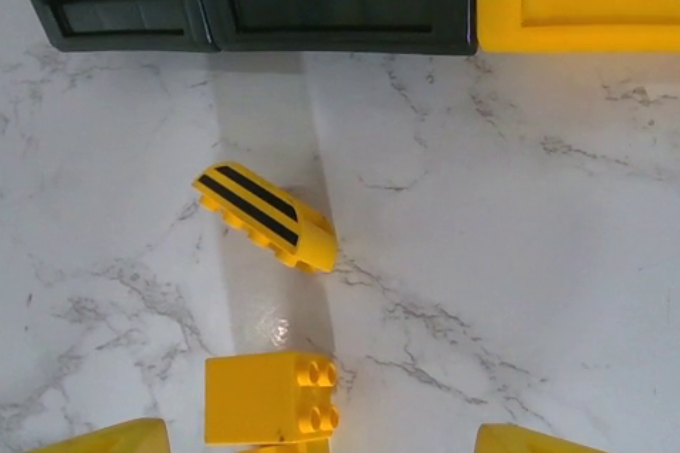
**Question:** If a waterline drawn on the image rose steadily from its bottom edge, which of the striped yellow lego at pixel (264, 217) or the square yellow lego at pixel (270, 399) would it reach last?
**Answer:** the striped yellow lego

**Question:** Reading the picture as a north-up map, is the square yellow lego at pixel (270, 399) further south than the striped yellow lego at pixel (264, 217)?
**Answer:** yes

